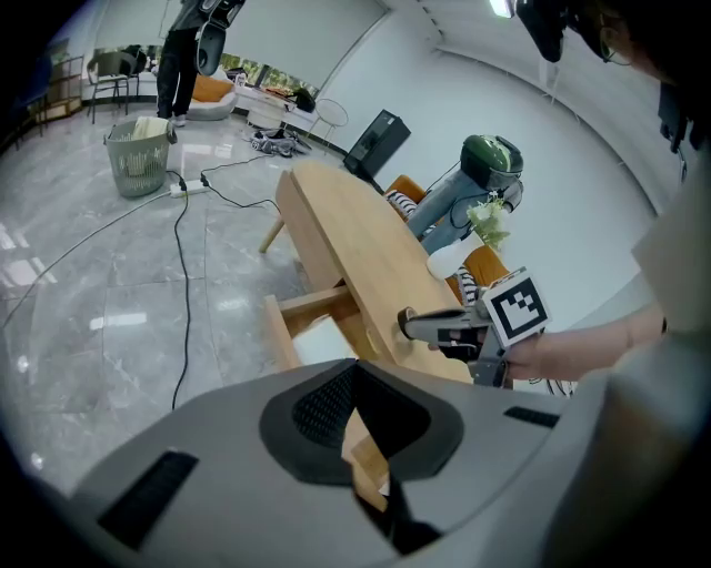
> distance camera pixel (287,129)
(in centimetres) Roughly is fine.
About 196 cm.
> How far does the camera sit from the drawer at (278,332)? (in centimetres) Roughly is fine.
About 21 cm.
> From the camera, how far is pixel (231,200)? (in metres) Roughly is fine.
About 0.77 m.
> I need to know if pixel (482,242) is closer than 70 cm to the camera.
Yep.
